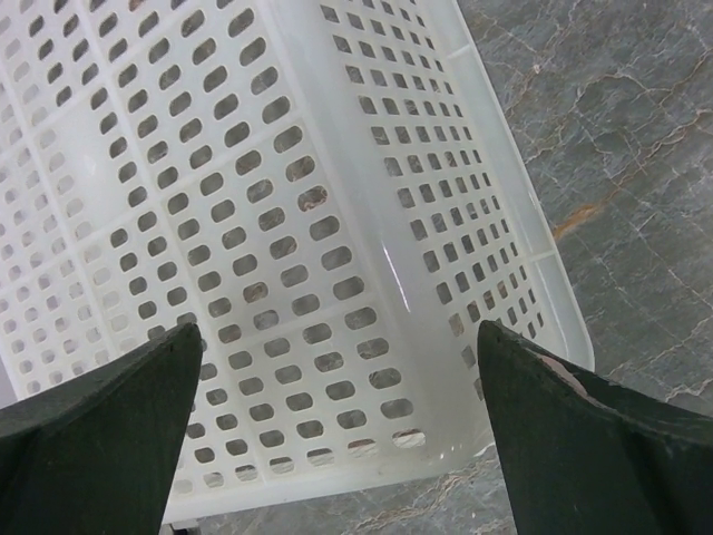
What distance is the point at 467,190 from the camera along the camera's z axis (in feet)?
0.610

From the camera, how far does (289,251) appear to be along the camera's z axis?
0.482ft

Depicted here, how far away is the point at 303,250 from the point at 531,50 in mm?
139

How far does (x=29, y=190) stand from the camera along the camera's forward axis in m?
0.186

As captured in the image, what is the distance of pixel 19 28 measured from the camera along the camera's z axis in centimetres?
17.5

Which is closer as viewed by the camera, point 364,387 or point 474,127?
point 364,387

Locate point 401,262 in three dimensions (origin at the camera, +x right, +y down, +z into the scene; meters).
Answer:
(0.013, -0.001, 0.139)

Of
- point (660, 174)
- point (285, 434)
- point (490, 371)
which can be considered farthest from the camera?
point (660, 174)

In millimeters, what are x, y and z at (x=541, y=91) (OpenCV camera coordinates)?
(79, -75, 206)

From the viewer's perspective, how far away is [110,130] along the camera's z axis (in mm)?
166

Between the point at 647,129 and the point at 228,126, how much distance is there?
0.163 m

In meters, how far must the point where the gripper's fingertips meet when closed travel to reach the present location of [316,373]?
0.015

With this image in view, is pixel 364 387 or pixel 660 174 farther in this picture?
pixel 660 174

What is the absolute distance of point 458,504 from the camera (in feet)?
0.807

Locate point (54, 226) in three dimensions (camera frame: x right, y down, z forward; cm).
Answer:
(-11.9, -1.6, 18.4)

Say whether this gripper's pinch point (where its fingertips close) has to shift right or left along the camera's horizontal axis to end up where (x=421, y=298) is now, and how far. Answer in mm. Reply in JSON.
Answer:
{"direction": "right", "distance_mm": 25}

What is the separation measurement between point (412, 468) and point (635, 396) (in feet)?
0.243

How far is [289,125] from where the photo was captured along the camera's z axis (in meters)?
0.140

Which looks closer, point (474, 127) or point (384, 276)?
point (384, 276)

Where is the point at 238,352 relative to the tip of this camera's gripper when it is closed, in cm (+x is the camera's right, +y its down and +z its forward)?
(-3.3, 0.9, 1.0)

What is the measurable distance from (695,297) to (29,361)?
280 millimetres

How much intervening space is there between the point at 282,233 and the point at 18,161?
122 millimetres

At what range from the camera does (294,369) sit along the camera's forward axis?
152 millimetres

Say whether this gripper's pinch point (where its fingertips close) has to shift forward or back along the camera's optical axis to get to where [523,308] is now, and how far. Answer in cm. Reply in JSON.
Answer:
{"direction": "forward", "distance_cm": 4.4}

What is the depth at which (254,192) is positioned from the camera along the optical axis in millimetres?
148

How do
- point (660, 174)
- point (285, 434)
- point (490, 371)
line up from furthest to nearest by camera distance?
point (660, 174) > point (285, 434) > point (490, 371)

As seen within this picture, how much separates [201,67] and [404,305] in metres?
0.097
